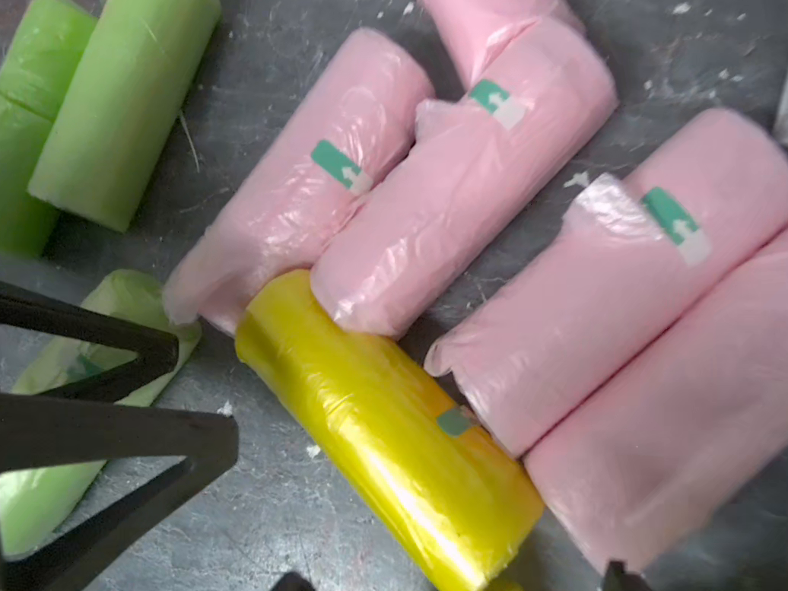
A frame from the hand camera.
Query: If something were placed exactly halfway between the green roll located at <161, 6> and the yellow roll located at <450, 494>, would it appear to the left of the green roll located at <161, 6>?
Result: no
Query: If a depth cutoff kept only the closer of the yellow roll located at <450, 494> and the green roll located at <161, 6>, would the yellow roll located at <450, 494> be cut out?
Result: no
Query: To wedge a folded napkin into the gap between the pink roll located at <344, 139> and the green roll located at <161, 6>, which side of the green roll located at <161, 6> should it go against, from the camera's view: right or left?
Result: right
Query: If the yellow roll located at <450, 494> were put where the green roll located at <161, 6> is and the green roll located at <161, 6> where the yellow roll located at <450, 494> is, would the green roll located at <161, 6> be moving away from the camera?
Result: no
